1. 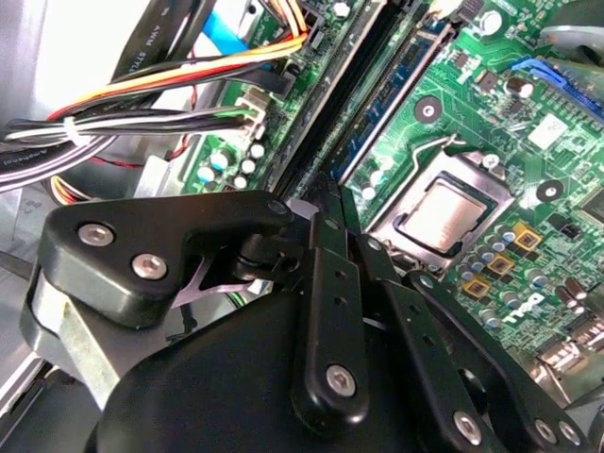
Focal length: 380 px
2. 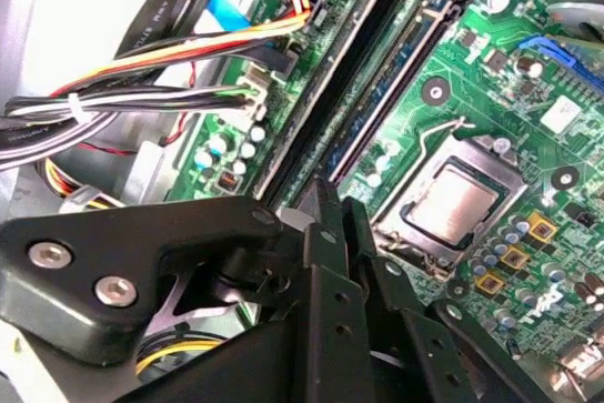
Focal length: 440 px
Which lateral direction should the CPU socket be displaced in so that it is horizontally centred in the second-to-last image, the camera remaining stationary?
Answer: left
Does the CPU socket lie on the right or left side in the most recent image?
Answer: right
